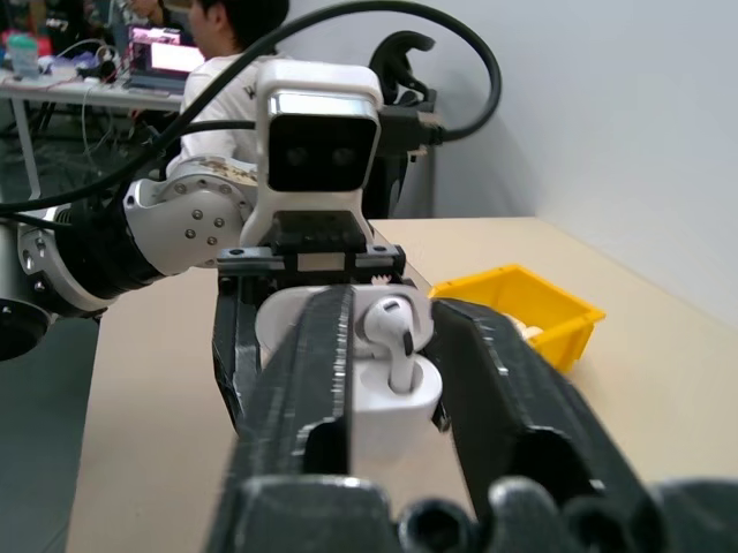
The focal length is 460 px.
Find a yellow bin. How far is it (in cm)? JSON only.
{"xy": [516, 293], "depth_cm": 53.3}
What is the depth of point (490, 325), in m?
0.077
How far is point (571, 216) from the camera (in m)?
0.867
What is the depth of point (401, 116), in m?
0.179
